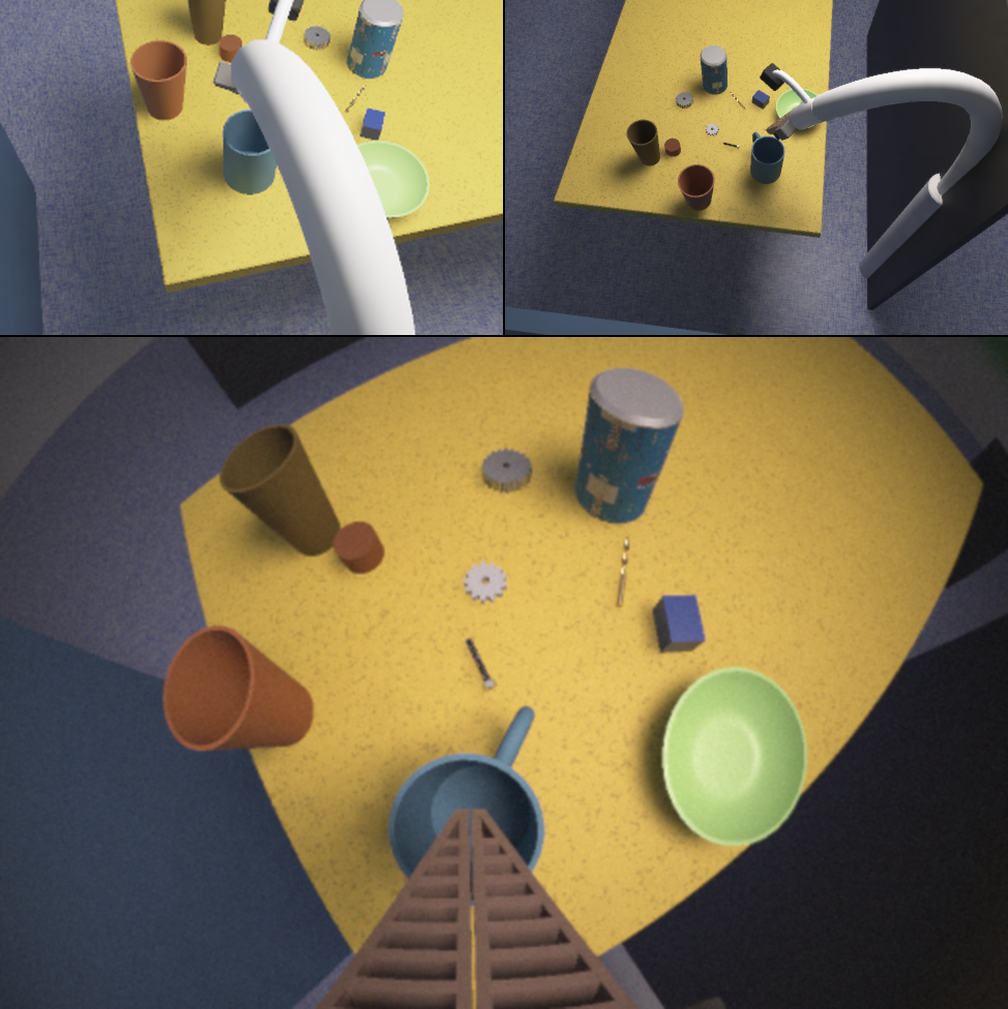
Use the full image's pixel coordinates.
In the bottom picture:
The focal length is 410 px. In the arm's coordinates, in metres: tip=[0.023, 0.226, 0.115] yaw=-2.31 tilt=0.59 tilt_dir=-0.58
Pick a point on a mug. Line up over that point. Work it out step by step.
Mug: at (469, 794)
Where the gripper would land: (492, 799)
Offset right in the image ≈ -0.017 m
Offset up in the image ≈ 0.004 m
Image right, in the arm's axes = (cos(yaw), sin(yaw)) = (cos(-2.31), sin(-2.31)) = (-0.674, -0.739)
Image up, in the arm's axes = (-sin(yaw), cos(yaw)) = (0.739, -0.674)
Move = offset right * image right + offset up * image up = -0.017 * (-0.674, -0.739) + 0.004 * (0.739, -0.674) = (0.014, 0.010) m
New position = tip + move = (0.023, 0.226) + (0.014, 0.010) = (0.037, 0.236) m
Length of the move = sqrt(0.014^2 + 0.010^2) = 0.017 m
Lined up before moving (within 0.02 m)? 0.017 < 0.02, so yes
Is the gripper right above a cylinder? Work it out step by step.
Cylinder: at (358, 547)
Where the gripper would land: (492, 799)
Offset right in the image ≈ -0.098 m
Offset up in the image ≈ 0.194 m
Image right, in the arm's axes = (cos(yaw), sin(yaw)) = (cos(-2.31), sin(-2.31)) = (-0.674, -0.739)
Image up, in the arm's axes = (-sin(yaw), cos(yaw)) = (0.739, -0.674)
Move = offset right * image right + offset up * image up = -0.098 * (-0.674, -0.739) + 0.194 * (0.739, -0.674) = (0.209, -0.058) m
New position = tip + move = (0.023, 0.226) + (0.209, -0.058) = (0.232, 0.168) m
Length of the move = sqrt(0.209^2 + (-0.058)^2) = 0.217 m
Lined up (within 0.02 m)? 0.217 >= 0.02, so no
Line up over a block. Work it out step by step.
Block: at (678, 623)
Where the gripper would land: (492, 799)
Offset right in the image ≈ 0.140 m
Offset up in the image ≈ 0.114 m
Image right, in the arm's axes = (cos(yaw), sin(yaw)) = (cos(-2.31), sin(-2.31)) = (-0.674, -0.739)
Image up, in the arm's axes = (-sin(yaw), cos(yaw)) = (0.739, -0.674)
Move = offset right * image right + offset up * image up = 0.140 * (-0.674, -0.739) + 0.114 * (0.739, -0.674) = (-0.010, -0.180) m
New position = tip + move = (0.023, 0.226) + (-0.010, -0.180) = (0.013, 0.046) m
Length of the move = sqrt((-0.010)^2 + (-0.180)^2) = 0.180 m
Lined up before moving (within 0.02 m)? 0.180 >= 0.02, so no
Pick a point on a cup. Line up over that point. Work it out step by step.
Cup: at (222, 691)
Where the gripper would land: (492, 799)
Offset right in the image ≈ -0.195 m
Offset up in the image ≈ 0.075 m
Image right, in the arm's axes = (cos(yaw), sin(yaw)) = (cos(-2.31), sin(-2.31)) = (-0.674, -0.739)
Image up, in the arm's axes = (-sin(yaw), cos(yaw)) = (0.739, -0.674)
Move = offset right * image right + offset up * image up = -0.195 * (-0.674, -0.739) + 0.075 * (0.739, -0.674) = (0.187, 0.094) m
New position = tip + move = (0.023, 0.226) + (0.187, 0.094) = (0.210, 0.320) m
Length of the move = sqrt(0.187^2 + 0.094^2) = 0.209 m
Lined up before moving (within 0.02 m)? 0.209 >= 0.02, so no
